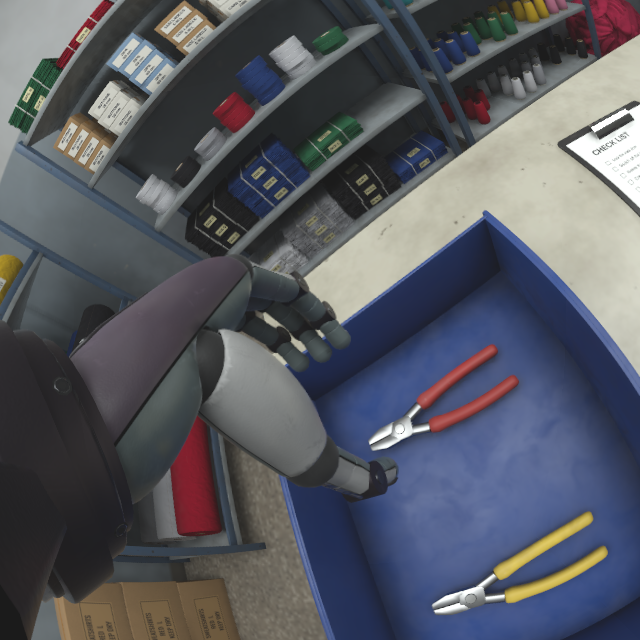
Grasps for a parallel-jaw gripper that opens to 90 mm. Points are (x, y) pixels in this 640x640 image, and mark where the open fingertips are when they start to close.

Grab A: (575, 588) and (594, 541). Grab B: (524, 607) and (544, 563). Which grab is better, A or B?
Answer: B

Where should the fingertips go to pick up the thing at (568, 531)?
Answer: [[504, 547], [527, 604]]

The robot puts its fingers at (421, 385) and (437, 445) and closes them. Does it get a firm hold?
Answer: Yes

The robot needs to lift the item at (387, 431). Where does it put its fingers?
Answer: [[425, 382], [454, 437]]

